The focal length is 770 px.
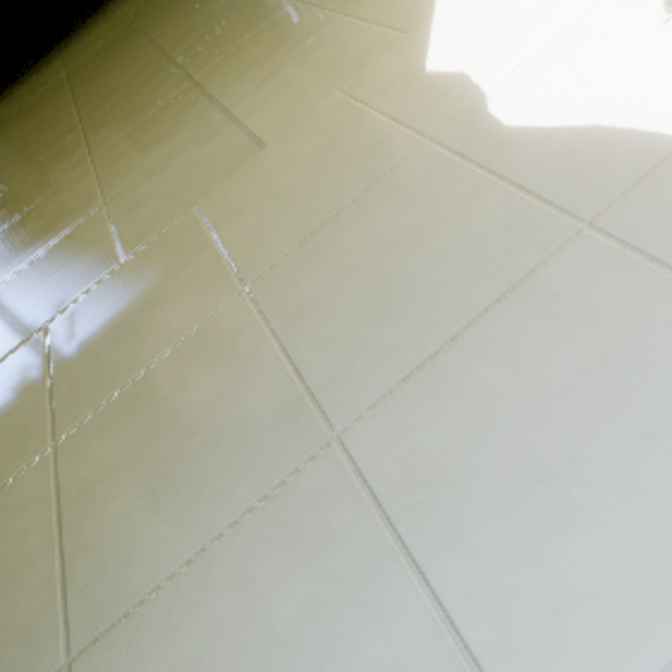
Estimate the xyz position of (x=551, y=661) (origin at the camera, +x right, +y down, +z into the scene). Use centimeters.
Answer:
(21, 31, 82)

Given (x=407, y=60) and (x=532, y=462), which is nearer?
(x=532, y=462)

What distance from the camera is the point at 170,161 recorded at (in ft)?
7.70

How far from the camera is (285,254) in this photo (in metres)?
1.60

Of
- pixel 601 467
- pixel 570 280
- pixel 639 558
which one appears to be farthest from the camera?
pixel 570 280

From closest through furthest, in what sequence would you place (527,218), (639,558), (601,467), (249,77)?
(639,558)
(601,467)
(527,218)
(249,77)

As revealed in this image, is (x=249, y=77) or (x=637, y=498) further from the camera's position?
(x=249, y=77)

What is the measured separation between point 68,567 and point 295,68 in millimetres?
1584

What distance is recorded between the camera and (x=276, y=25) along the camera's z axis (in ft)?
8.90

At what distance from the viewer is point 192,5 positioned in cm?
371

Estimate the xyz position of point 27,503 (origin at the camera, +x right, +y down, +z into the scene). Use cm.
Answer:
(-59, 30, 153)

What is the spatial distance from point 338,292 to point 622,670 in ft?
2.58

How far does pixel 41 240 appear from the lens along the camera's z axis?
2515 millimetres

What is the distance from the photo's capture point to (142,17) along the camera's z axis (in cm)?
422

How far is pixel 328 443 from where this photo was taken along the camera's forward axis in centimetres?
118

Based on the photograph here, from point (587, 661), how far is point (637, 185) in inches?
27.0

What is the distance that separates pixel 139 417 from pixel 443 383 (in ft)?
2.15

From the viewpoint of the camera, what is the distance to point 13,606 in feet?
4.43

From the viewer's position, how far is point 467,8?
6.24 ft

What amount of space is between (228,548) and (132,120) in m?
2.17

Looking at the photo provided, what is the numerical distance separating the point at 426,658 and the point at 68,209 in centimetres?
212

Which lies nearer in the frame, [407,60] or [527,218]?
[527,218]

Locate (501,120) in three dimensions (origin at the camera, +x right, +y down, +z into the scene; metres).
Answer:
(0.33, -0.44, 1.48)
